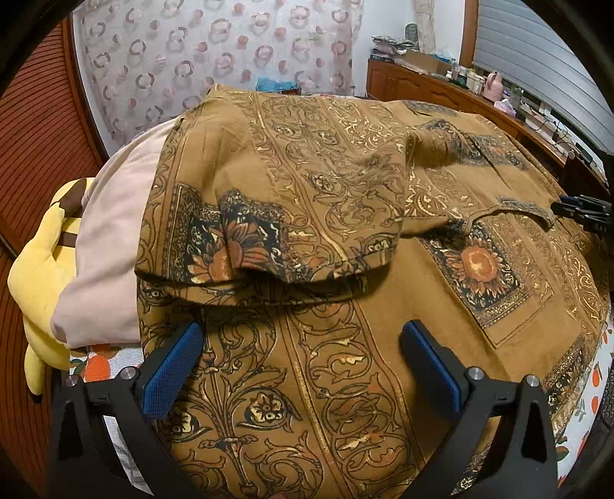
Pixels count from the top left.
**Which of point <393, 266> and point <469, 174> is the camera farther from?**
point <469, 174>

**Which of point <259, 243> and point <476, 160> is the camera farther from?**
point <476, 160>

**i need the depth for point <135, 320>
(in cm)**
9.3 centimeters

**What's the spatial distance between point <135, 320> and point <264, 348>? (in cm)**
6.6 centimeters

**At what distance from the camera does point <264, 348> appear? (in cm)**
10.5 centimeters

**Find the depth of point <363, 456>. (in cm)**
7.5 centimeters

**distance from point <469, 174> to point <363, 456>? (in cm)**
24.4 centimeters

